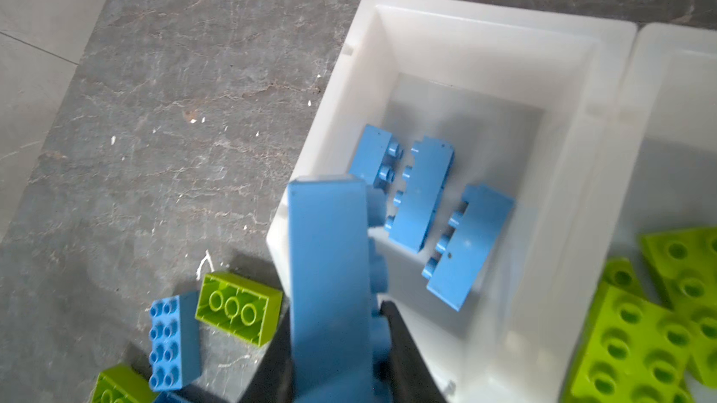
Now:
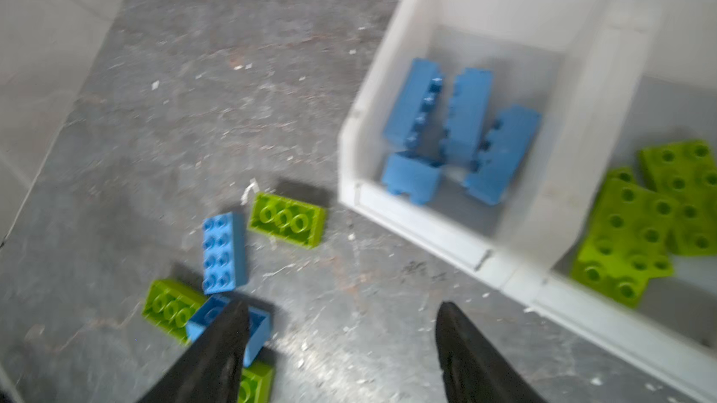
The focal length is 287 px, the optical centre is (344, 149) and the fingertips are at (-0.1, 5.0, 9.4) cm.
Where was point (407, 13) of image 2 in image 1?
[341, 82]
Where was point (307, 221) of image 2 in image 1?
[257, 312]
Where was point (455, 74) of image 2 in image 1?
[414, 138]
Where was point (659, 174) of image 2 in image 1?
[669, 275]
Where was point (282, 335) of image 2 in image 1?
out of view
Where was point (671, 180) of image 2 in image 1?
[684, 285]
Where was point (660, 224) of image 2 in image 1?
[675, 355]
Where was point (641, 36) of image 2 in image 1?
[628, 124]
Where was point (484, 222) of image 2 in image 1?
[455, 321]
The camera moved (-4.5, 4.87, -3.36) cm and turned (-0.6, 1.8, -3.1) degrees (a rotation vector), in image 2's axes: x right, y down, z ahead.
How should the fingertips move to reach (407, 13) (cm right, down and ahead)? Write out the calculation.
Same point in image 1: (341, 82)
Lens distortion: small
With the camera's turn undone = (341, 82) rotated by (0.6, -1.8, 3.1) degrees = (336, 78)
Disparity in x = 336 − 407 = -71 px
Pixels from centre = 336 − 344 = -8 px
Depth = (focal length × move right − pixels from centre × move ahead) ÷ disparity = (287 × (-4.5) − (-8) × (-3.36)) ÷ (-71) = (-1291.5 − 26.88) ÷ (-71) = -1318.38 ÷ (-71) = 18.6 cm
Right of the camera ≈ 4.1 cm
Down from the camera ≈ -8.3 cm
Offset = (right, down, depth) − fingertips = (4.1, -8.3, 18.6) − (-0.1, 5.0, 9.4) = (4.2, -13.3, 9.2) cm
Between the fingers? no
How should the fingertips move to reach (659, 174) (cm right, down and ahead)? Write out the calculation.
Same point in image 1: (669, 275)
Lens distortion: small
With the camera's turn undone = (669, 275) rotated by (0.6, -1.8, 3.1) degrees = (641, 284)
Disparity in y = 284 − 174 = 110 px
Pixels from centre = 284 − 149 = 135 px
Depth = (focal length × move down − pixels from centre × move ahead) ÷ disparity = (287 × 4.87 − 135 × (-3.36)) ÷ 110 = (1397.69 − (-453.6)) ÷ 110 = 1851.29 ÷ 110 = 16.8 cm
Right of the camera = (x − centre x) × depth ÷ focal length = (659 − 344) × 16.8 ÷ 287 = 18.4 cm
Down from the camera = (y − centre y) × depth ÷ focal length = (174 − 149) × 16.8 ÷ 287 = 1.5 cm
Offset = (right, down, depth) − fingertips = (18.4, 1.5, 16.8) − (-0.1, 5.0, 9.4) = (18.5, -3.5, 7.4) cm
Between the fingers? no
